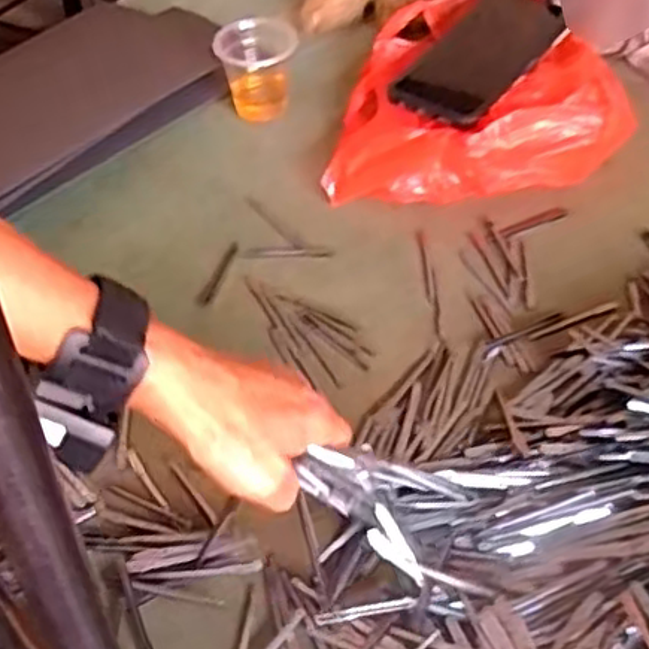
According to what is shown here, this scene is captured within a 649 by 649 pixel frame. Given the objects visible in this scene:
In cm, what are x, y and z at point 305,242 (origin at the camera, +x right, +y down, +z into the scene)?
(-1.4, -5.9, 64.3)

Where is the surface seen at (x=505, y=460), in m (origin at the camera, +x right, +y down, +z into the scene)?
(0.102, 0.077, 0.492)

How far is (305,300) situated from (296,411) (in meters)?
0.20

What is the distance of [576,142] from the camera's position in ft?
2.10

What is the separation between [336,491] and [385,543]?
1.47 inches

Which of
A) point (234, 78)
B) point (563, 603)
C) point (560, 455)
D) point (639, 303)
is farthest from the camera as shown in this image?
point (234, 78)

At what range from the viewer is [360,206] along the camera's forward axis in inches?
26.17

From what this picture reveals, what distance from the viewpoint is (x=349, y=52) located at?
2.678 feet

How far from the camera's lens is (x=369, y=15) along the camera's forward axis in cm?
83.9

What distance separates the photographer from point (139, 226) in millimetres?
661

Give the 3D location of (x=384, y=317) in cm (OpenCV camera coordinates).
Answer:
(4.0, -0.5, 59.3)

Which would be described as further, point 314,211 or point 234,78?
point 234,78

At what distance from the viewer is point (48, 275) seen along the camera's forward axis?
0.35 meters

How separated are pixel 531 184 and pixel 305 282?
7.16 inches

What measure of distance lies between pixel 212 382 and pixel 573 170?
38.7 cm

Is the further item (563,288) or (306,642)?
(563,288)

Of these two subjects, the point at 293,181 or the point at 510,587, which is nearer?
the point at 510,587

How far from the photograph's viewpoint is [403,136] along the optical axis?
65.6cm

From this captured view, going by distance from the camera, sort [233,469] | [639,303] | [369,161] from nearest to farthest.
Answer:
[233,469]
[639,303]
[369,161]

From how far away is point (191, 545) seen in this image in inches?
18.47

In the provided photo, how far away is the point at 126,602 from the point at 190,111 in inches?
17.41

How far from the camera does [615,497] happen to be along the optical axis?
458 millimetres

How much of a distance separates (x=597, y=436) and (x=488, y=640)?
0.13 meters
